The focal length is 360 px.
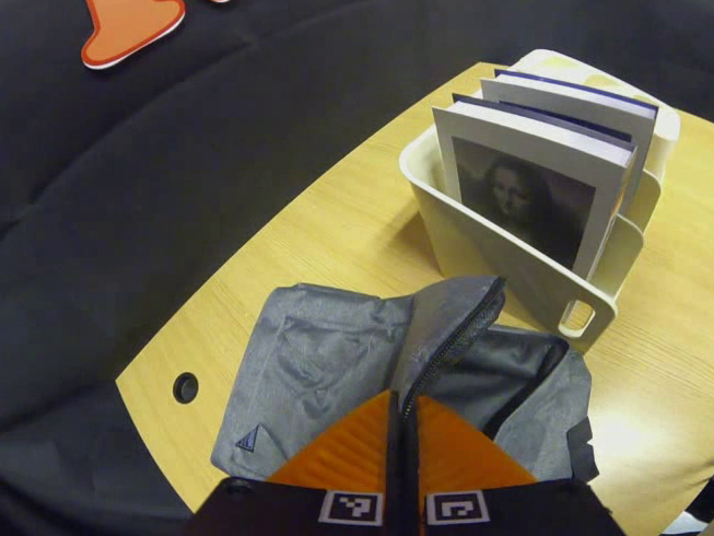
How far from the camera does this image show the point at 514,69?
1.213 ft

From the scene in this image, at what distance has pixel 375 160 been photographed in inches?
24.19

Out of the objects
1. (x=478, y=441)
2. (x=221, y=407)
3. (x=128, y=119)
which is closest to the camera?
(x=478, y=441)

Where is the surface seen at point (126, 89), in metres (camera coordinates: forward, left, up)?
(0.282, 0.270, 0.221)

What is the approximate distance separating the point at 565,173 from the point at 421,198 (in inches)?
5.70

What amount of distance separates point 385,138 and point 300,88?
23.7 cm

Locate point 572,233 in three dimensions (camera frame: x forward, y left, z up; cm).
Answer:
(24.2, -17.3, 3.0)

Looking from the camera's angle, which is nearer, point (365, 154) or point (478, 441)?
point (478, 441)

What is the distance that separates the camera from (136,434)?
527 millimetres

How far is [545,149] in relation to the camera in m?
0.203

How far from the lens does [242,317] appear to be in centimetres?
51.7

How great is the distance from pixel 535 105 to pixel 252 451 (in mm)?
506

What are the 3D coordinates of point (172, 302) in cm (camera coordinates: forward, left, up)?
(54.9, 32.4, -7.0)

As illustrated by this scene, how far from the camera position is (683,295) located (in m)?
0.292

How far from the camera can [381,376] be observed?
0.366 meters

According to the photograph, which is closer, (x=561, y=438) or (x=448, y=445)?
(x=448, y=445)

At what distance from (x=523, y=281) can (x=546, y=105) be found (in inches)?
7.31

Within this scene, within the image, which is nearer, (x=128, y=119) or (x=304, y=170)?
(x=128, y=119)

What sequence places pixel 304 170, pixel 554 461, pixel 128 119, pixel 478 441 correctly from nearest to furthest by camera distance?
pixel 478 441 → pixel 554 461 → pixel 128 119 → pixel 304 170

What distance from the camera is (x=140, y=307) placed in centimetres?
50.5

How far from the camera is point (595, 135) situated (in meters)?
0.182

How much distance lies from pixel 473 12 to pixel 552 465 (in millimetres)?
948

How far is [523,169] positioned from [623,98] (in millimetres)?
123
